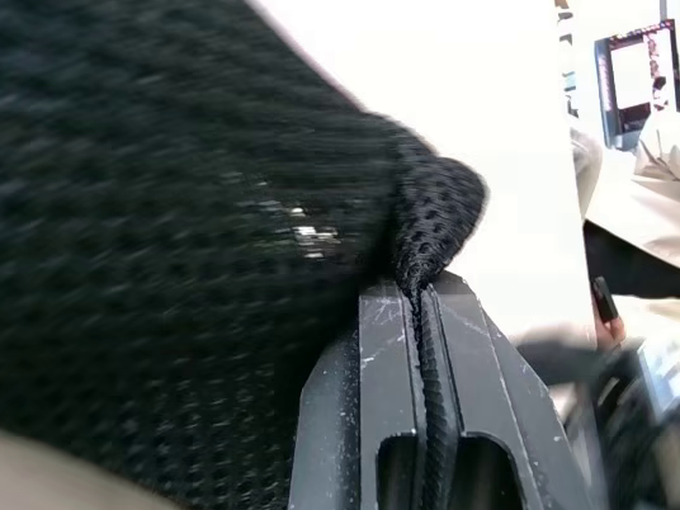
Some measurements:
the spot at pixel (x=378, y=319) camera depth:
0.069 m
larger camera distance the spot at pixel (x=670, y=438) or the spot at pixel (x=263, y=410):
the spot at pixel (x=670, y=438)
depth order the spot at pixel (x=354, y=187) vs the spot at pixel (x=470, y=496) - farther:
the spot at pixel (x=354, y=187)
